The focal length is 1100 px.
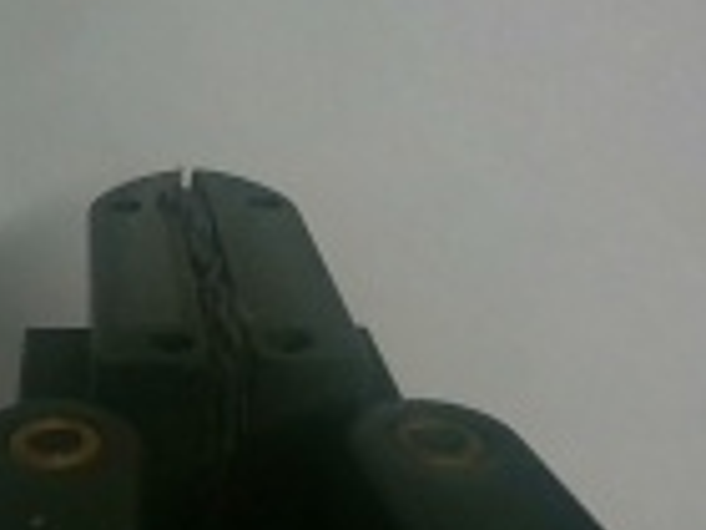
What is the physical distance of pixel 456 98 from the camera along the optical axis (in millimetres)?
150

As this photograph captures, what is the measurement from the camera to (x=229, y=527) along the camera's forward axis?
0.078 meters

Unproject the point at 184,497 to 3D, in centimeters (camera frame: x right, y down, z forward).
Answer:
(-1.2, 1.6, 7.7)

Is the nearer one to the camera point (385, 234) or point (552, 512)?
point (552, 512)

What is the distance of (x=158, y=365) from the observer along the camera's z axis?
7.8cm

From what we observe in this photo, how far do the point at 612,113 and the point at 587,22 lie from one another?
1.4 centimetres

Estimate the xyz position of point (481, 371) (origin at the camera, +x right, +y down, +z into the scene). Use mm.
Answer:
(14, 12, 137)

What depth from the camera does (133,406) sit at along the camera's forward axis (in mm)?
77

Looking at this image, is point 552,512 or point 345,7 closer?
point 552,512

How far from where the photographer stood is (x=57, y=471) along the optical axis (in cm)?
6.6

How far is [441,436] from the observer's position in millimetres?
78

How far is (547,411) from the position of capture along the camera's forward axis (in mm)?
139

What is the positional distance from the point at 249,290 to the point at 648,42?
9.7cm

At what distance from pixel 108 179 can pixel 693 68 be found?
0.087 meters

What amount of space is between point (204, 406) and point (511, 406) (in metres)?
0.066

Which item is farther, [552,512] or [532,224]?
[532,224]

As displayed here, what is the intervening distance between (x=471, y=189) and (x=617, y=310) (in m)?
0.023

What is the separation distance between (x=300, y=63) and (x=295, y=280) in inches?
2.29

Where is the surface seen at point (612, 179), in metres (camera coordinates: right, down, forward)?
(0.032, -0.011, 0.155)

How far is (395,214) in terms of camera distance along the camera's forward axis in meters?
0.140

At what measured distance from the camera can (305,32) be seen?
0.473ft
